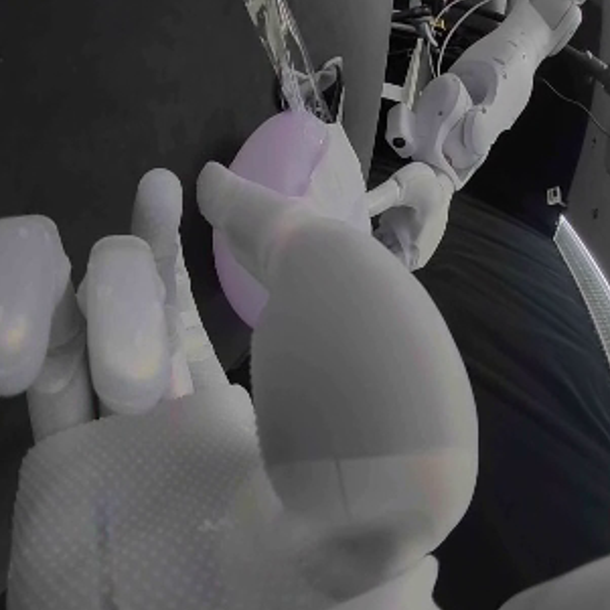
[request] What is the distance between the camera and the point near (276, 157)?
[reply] The distance from the camera to the point near (276, 157) is 20.0 cm.
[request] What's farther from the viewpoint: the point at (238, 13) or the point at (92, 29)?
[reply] Between the point at (238, 13) and the point at (92, 29), the object deeper in the scene is the point at (238, 13).
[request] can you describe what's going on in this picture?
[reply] a pale robot hand with a rounded thumb and several fingers fills the foreground. behind it there's a smooth, light purple rounded thing with some clear, shiny material above it, and another white robot arm reaches in from the upper right. the surroundings are mostly dark, with some cables near the top.
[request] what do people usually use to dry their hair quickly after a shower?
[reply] a hair dryer
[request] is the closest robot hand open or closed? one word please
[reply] open
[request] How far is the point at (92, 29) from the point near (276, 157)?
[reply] Measured in 3D, the distance from the point at (92, 29) to the point near (276, 157) is 15.6 cm.
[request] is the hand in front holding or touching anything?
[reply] nothing it's clearly gripping
